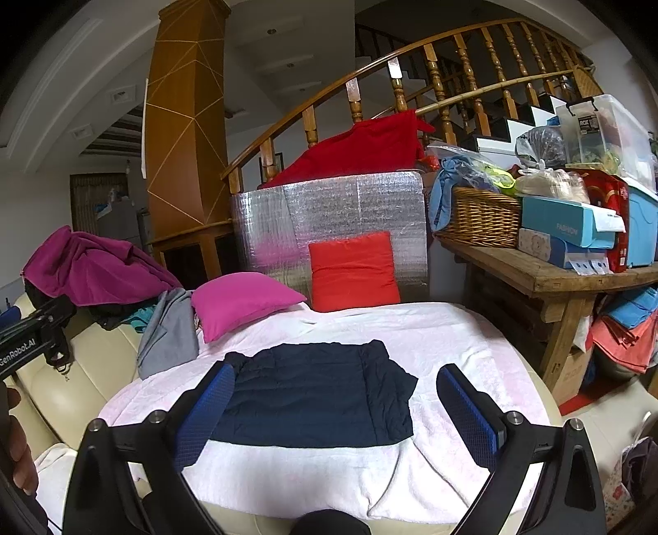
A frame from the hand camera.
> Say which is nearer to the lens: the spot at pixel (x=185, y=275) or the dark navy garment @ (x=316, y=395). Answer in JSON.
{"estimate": "dark navy garment @ (x=316, y=395)"}
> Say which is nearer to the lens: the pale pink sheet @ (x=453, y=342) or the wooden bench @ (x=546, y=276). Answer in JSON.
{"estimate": "wooden bench"}
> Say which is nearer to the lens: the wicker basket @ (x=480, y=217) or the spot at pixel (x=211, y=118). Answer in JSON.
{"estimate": "wicker basket @ (x=480, y=217)"}
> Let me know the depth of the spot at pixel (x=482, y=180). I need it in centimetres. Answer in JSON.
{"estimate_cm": 68.9}
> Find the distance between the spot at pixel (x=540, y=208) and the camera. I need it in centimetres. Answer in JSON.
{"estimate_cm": 57.0}
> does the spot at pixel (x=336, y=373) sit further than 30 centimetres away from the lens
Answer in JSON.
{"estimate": true}
